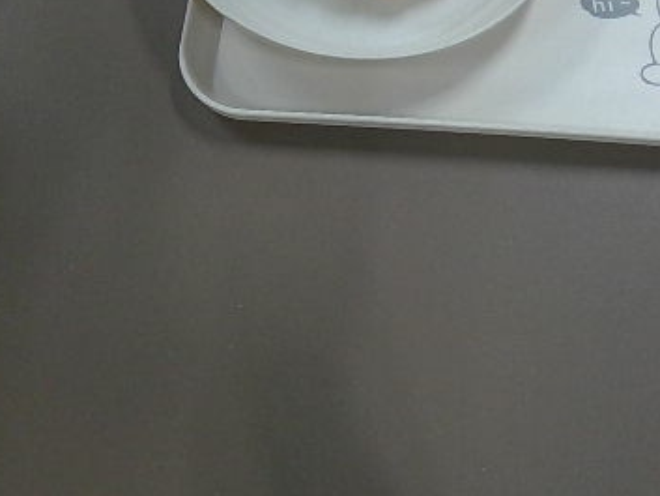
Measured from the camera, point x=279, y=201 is 15.5 in away.
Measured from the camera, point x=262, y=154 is 15.8 in away.
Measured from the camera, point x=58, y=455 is 14.3 in away.
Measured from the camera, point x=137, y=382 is 14.6 in away.
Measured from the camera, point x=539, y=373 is 14.1 in away.
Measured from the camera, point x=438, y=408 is 14.1 in away.
